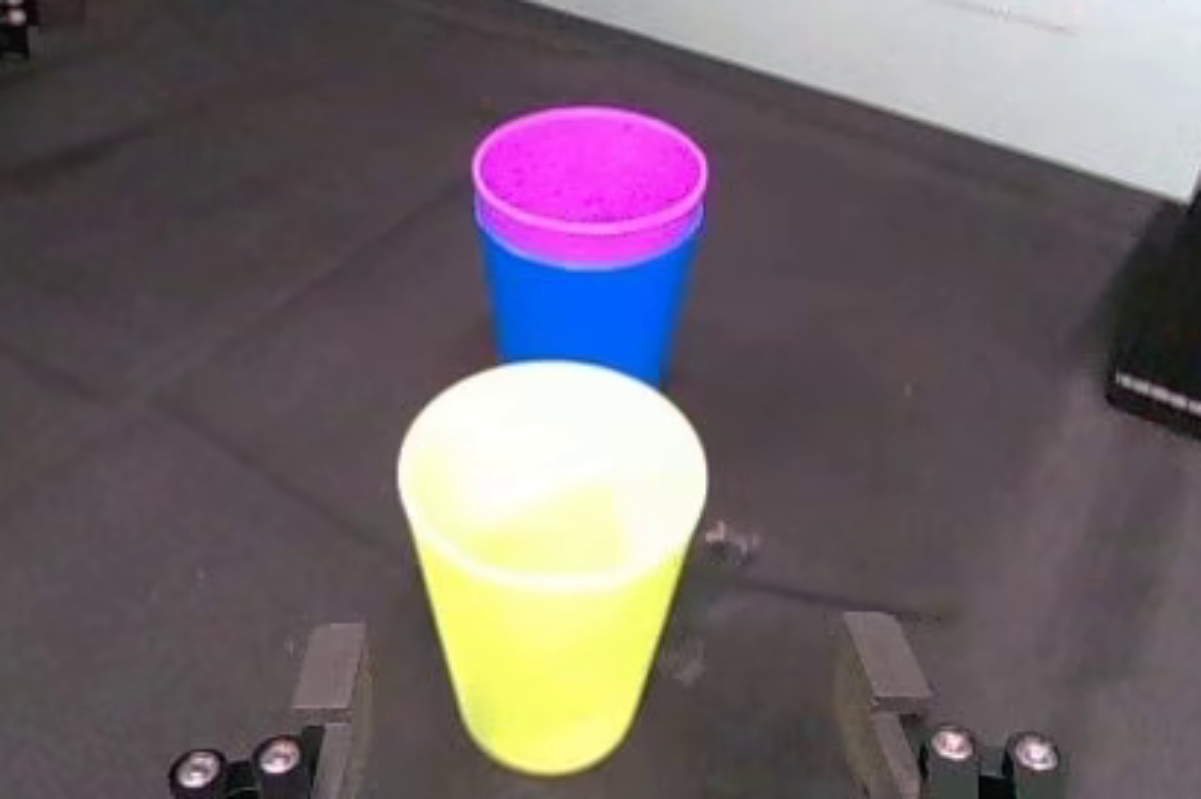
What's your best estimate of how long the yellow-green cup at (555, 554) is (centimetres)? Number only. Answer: 9.3
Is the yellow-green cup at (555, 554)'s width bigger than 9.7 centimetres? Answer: No
